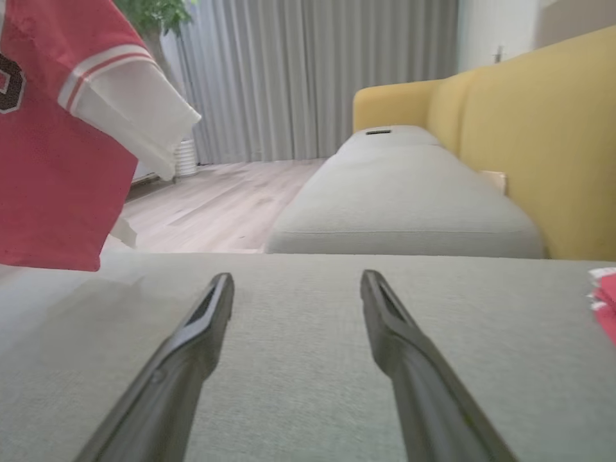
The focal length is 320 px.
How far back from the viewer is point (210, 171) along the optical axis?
146.63 inches

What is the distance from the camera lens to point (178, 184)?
3113mm

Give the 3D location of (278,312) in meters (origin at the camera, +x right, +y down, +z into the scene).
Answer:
(-0.031, 0.083, 0.317)

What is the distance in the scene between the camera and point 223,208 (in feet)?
7.191

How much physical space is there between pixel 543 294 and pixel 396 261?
0.161 metres

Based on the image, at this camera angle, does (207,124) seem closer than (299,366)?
No

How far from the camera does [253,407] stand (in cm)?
21.5

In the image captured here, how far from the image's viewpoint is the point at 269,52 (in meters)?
3.656

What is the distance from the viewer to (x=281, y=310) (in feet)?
1.044

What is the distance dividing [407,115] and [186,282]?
107.18 inches

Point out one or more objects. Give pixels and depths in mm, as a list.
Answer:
- wooden floor (217, 205): 2277 mm
- yellow backrest (589, 128): 538 mm

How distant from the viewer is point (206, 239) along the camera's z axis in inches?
64.98

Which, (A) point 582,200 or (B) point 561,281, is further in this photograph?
(A) point 582,200

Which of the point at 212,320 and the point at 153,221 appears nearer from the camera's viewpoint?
the point at 212,320

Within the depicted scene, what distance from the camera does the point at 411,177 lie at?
89.7 centimetres

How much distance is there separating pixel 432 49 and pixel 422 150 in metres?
2.609

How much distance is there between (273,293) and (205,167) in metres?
4.028

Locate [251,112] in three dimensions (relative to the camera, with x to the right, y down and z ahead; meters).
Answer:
(-0.697, -1.440, 3.945)
